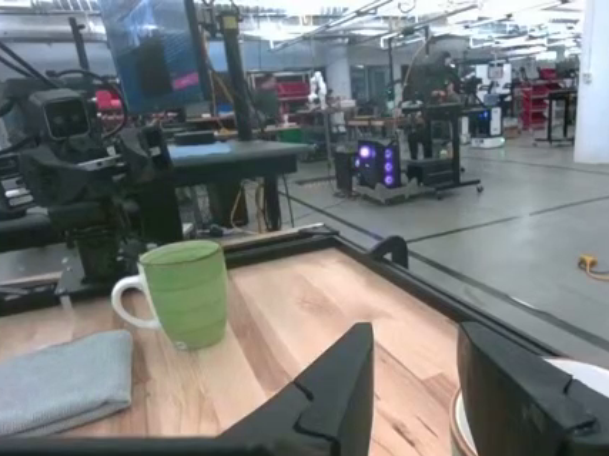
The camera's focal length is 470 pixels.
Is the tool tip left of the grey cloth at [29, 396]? nope
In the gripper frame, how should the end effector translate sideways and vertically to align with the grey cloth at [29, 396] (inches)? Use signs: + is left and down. +12.4, +8.0
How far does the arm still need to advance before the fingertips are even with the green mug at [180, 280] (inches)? 13.2
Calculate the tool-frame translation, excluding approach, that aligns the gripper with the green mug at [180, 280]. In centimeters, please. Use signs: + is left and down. +20.4, +12.8
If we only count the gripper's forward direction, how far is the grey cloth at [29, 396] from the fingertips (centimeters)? 24.2
